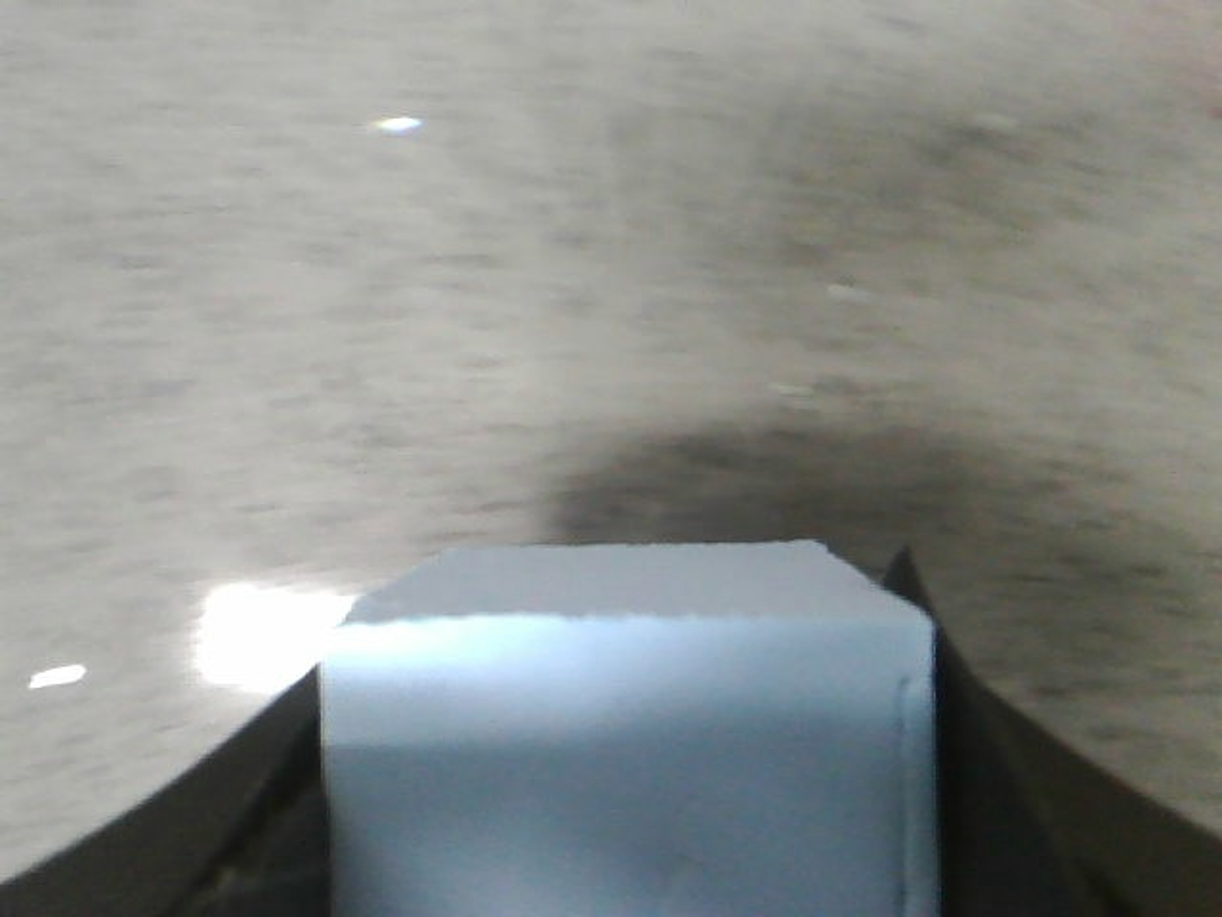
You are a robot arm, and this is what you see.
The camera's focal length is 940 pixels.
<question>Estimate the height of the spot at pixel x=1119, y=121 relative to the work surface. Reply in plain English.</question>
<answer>The spot at pixel x=1119, y=121 is 0 millimetres above the work surface.</answer>
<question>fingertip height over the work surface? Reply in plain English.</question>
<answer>The fingertips are 61 millimetres off the work surface.</answer>
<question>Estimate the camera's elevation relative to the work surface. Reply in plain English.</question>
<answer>The camera is 178 millimetres above the work surface.</answer>
